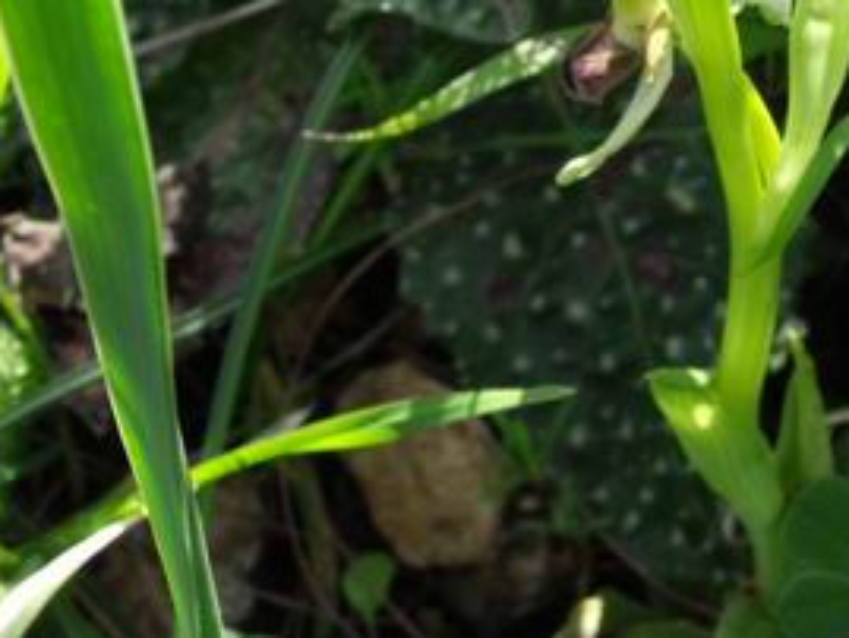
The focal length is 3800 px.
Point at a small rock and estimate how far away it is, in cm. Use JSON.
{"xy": [427, 478], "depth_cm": 49.2}
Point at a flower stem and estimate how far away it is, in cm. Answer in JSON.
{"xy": [721, 99], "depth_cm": 39.1}
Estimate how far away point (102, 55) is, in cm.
33.2
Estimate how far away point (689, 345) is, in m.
0.483
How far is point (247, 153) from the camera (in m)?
0.520
